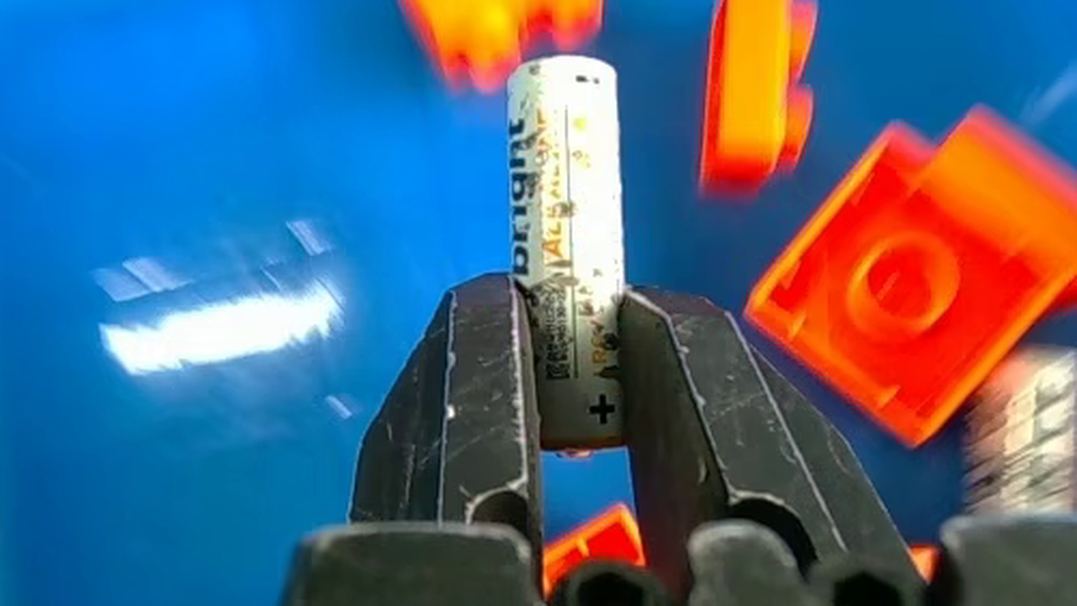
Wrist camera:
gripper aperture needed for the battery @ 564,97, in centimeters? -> about 1.4 centimeters
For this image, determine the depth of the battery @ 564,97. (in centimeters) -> about 10.8 centimeters
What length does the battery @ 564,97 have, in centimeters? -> about 5.0 centimeters
